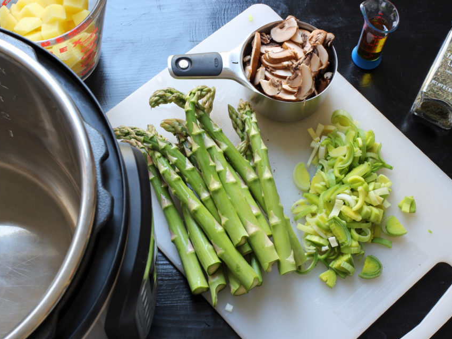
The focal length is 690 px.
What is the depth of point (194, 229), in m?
0.608
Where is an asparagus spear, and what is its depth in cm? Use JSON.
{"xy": [269, 190], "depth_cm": 61.4}
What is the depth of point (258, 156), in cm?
62.5
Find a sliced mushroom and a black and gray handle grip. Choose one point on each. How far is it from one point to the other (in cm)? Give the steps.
Sliced mushroom: at (255, 53), depth ≈ 63.6 cm
Black and gray handle grip: at (195, 65), depth ≈ 63.0 cm
Difference in the image plane ≈ 5.5 cm
Depth difference = 63.6 - 63.0 = 0.6 cm
Distance = √(difference in the image plane² + depth difference²) = √(5.5² + 0.6²) = 5.5 cm
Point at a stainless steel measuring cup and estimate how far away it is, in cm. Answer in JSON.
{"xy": [238, 74], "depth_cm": 63.6}
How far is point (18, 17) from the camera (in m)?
0.626
